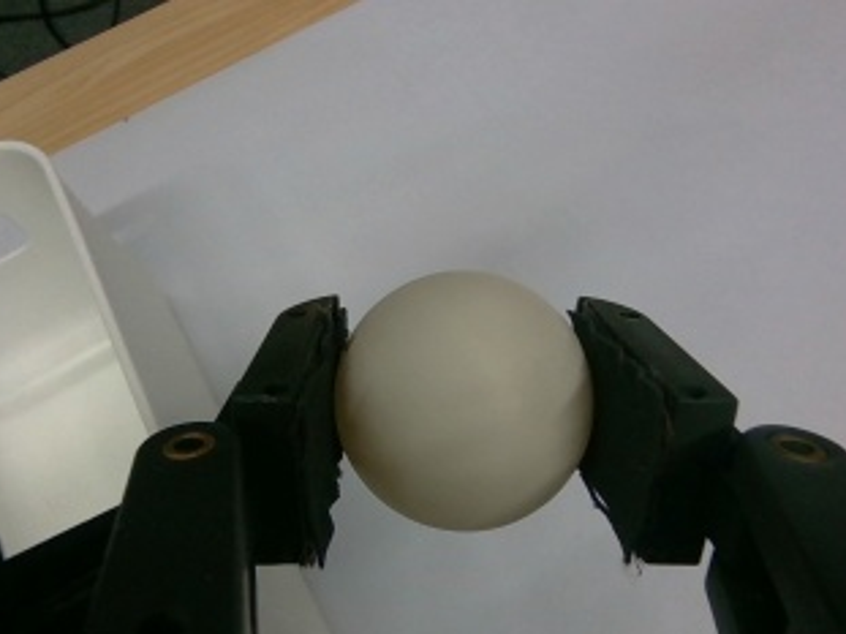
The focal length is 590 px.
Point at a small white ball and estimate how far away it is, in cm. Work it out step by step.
Pixel: (463, 398)
Endpoints: (338, 401), (591, 401)
Apparent size = 591 − 338 = 253 px
Real size ≈ 3.9 cm
Distance = focal length × real size / apparent size = 590 × 3.9 / 253 = 9.1 cm
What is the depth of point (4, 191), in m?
0.196
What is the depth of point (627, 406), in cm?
8.1
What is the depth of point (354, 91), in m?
0.303
